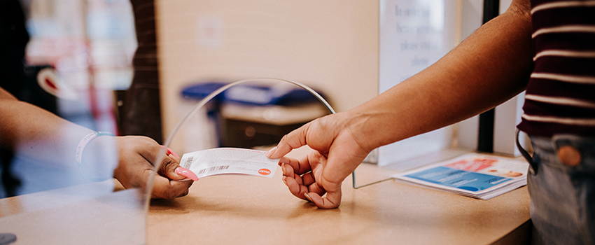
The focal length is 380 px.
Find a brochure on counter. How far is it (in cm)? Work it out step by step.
Pixel: (471, 176)
Edges: (393, 177), (526, 174)
Size in pixels = sqrt((526 - 393)**2 + (177 - 174)**2) = 133 px
Actual size ~ 23.0 cm
Depth = focal length * actual size / size in pixels = 380 * 23.0 / 133 = 65.7 cm
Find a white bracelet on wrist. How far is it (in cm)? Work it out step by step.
Pixel: (85, 144)
Edges: (75, 157), (101, 131)
Size in pixels = sqrt((101 - 75)**2 + (157 - 131)**2) = 37 px
Actual size ~ 5.7 cm
Depth = focal length * actual size / size in pixels = 380 * 5.7 / 37 = 58.5 cm
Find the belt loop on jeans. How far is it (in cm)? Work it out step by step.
Pixel: (526, 155)
Edges: (516, 129), (535, 173)
Size in pixels = sqrt((535 - 516)**2 + (173 - 129)**2) = 48 px
Actual size ~ 5.3 cm
Depth = focal length * actual size / size in pixels = 380 * 5.3 / 48 = 42.0 cm
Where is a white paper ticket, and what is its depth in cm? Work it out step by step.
Pixel: (229, 162)
Edges: (180, 161), (276, 164)
Size in pixels = sqrt((276 - 180)**2 + (164 - 161)**2) = 96 px
Actual size ~ 13.3 cm
Depth = focal length * actual size / size in pixels = 380 * 13.3 / 96 = 52.6 cm
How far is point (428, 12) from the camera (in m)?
0.831
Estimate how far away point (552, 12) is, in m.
0.376
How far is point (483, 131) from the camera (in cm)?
88.4
